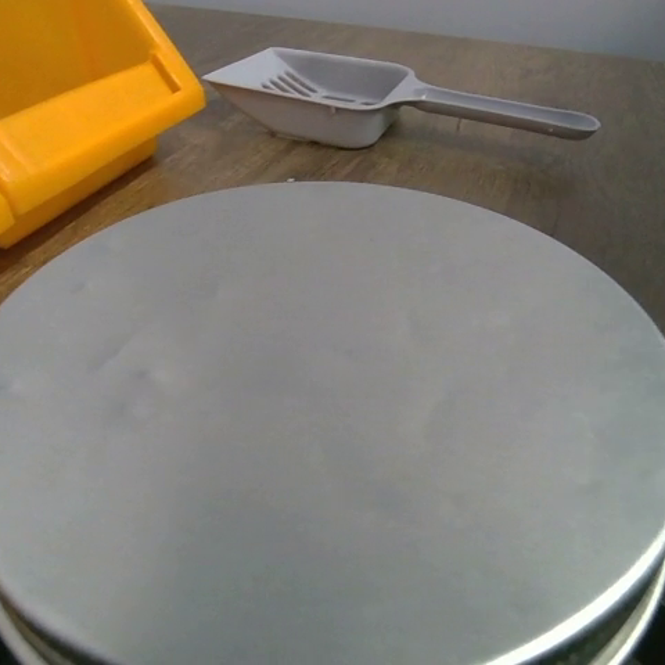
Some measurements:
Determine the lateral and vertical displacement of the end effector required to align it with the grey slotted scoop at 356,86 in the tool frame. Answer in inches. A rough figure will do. 1 in to the right and 3 in up
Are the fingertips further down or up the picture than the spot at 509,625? up
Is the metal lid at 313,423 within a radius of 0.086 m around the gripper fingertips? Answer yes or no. yes
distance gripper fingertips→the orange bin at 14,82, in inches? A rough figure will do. around 11 in
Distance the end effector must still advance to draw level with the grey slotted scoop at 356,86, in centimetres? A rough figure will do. around 29 cm
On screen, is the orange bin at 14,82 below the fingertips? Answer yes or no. no
